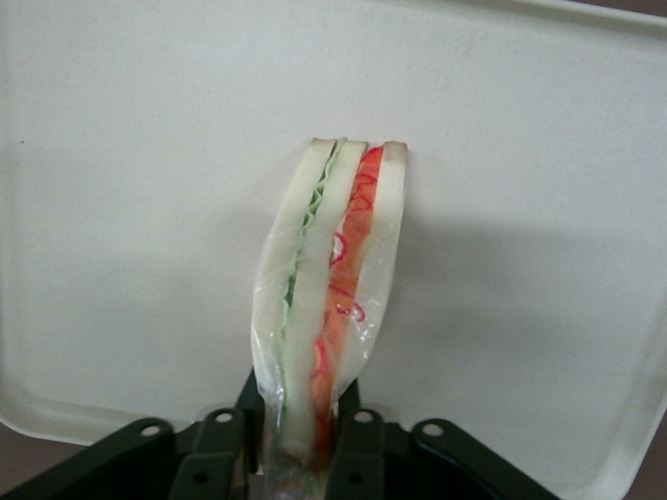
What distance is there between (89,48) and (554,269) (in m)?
0.251

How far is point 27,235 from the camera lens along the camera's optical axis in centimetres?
21.4

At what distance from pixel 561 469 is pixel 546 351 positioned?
0.080 metres

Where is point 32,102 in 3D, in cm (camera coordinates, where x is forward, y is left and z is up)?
(19.6, 14.8, 7.5)

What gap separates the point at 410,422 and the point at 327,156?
0.518ft

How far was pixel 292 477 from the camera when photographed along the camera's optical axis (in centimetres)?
12.3

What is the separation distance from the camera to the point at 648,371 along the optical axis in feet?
0.714

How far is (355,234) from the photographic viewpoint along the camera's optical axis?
5.51 inches

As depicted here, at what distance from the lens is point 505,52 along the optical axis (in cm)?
18.0

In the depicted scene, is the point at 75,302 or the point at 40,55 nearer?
the point at 40,55

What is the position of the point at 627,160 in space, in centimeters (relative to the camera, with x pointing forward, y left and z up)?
(19.0, -13.8, 4.5)

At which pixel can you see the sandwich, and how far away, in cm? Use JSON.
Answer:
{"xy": [324, 313], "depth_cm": 12.9}

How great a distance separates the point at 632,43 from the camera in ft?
0.580

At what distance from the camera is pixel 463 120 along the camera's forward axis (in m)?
0.189

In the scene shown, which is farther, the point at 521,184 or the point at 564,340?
the point at 564,340

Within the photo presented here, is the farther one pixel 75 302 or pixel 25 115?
pixel 75 302

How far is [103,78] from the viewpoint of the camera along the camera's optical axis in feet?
0.629

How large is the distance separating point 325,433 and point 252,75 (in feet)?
0.517
